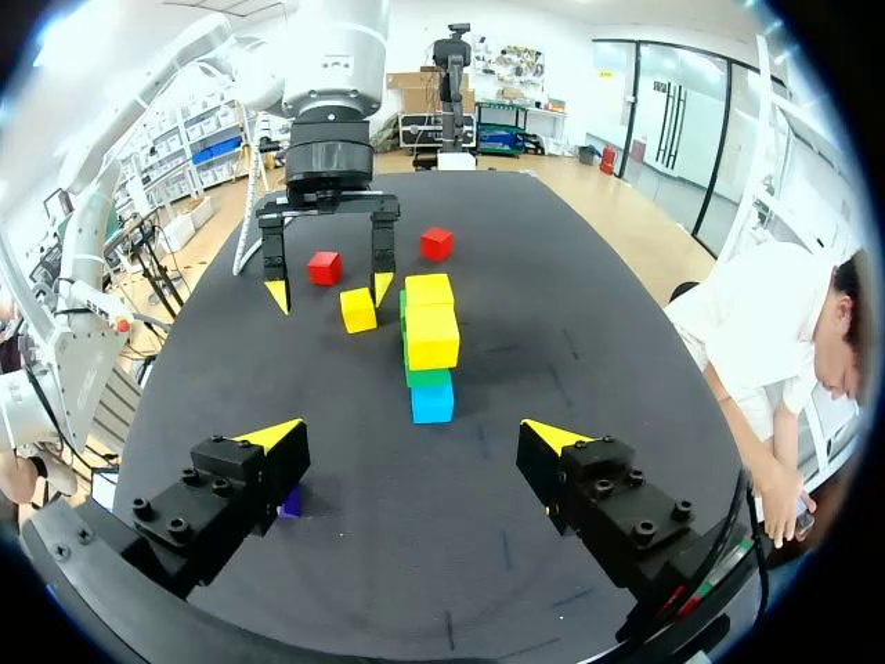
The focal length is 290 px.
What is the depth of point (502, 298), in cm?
31.9
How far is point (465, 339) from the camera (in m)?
0.280
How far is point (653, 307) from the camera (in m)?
0.302
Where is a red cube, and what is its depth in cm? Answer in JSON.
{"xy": [437, 242], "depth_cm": 35.5}
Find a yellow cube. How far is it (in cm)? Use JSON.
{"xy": [357, 307], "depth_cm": 27.2}
